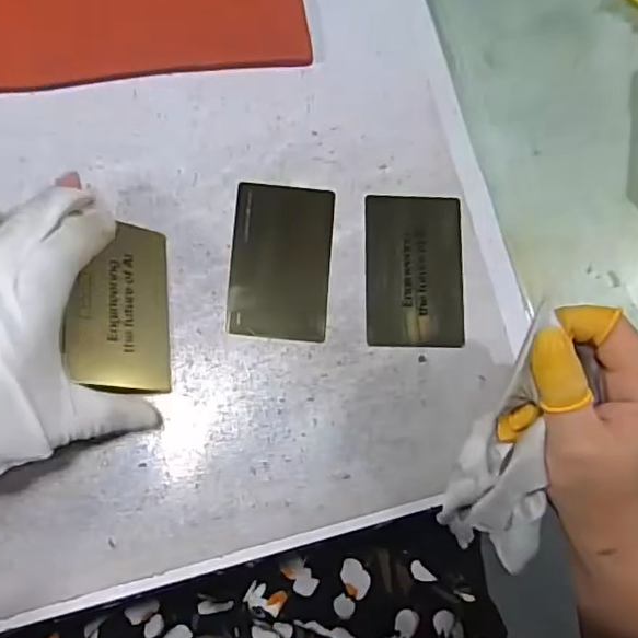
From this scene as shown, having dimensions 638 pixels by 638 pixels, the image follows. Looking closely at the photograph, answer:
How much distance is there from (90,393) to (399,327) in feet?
0.527

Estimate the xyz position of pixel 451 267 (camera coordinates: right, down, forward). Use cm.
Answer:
(7.2, -2.7, 36.2)

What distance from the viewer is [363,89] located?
1.253 feet

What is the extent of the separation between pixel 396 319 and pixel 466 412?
61 millimetres

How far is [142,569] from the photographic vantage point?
31.0 cm

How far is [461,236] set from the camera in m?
0.367

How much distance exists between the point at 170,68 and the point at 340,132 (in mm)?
102

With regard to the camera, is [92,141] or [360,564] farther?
[360,564]

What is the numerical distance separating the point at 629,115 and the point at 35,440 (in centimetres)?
37.7

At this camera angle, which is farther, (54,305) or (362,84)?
(362,84)

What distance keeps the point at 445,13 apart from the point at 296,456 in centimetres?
27.7

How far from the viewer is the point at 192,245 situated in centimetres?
34.9

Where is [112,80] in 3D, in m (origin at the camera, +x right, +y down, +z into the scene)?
(-0.115, -0.131, 0.367)

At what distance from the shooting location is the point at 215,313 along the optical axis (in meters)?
0.342

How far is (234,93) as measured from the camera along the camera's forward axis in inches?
14.71

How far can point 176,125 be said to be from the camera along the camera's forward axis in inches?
14.39

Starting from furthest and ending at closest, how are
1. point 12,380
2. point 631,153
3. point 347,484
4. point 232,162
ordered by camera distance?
point 631,153 > point 232,162 > point 347,484 > point 12,380

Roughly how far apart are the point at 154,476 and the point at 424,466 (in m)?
0.137

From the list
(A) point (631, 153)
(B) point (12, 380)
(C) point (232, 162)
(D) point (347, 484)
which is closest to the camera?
(B) point (12, 380)

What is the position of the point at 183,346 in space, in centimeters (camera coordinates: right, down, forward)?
(-7.1, 1.5, 33.6)

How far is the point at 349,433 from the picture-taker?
334mm

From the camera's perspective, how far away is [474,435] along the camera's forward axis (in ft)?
1.093
